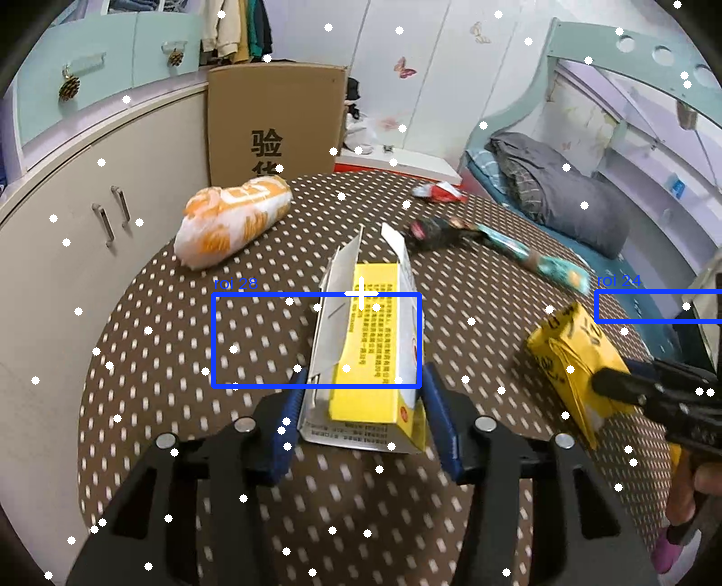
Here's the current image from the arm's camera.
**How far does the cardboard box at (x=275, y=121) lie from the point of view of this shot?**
70.6 centimetres

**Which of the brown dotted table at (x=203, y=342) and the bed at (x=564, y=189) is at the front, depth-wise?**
the brown dotted table

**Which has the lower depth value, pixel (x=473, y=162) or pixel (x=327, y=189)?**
pixel (x=327, y=189)

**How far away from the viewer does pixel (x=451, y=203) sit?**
31.5 centimetres

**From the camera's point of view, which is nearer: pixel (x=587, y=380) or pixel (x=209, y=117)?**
pixel (x=587, y=380)

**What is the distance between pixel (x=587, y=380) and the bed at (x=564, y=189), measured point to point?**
131.3 centimetres

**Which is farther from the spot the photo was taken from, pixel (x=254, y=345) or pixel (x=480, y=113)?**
pixel (x=480, y=113)

